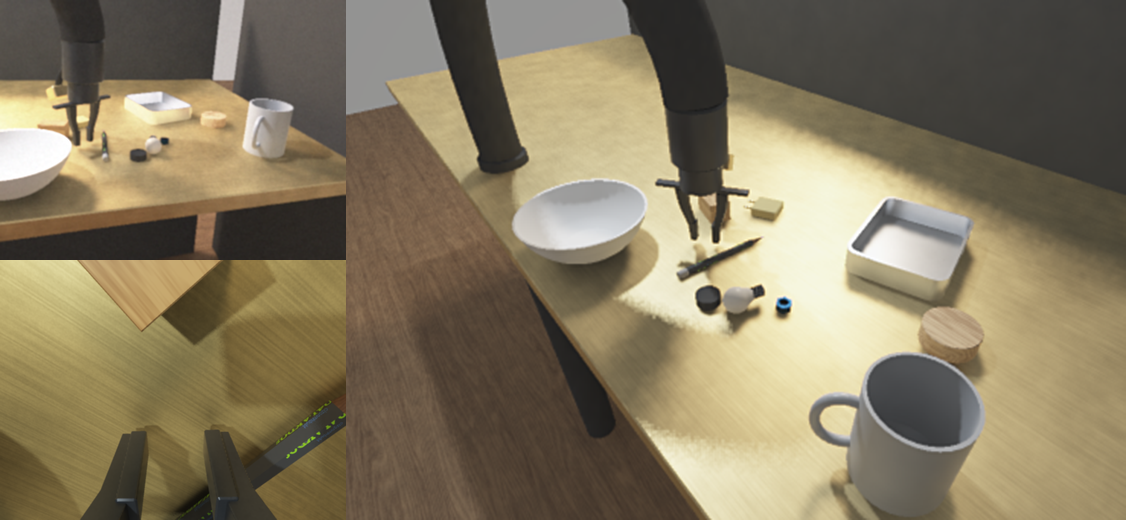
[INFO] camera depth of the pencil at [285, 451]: 9.8 cm
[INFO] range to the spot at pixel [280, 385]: 9.4 cm
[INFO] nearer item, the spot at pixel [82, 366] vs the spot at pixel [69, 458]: The spot at pixel [82, 366]
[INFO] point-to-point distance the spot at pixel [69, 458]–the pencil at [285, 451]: 9.7 cm
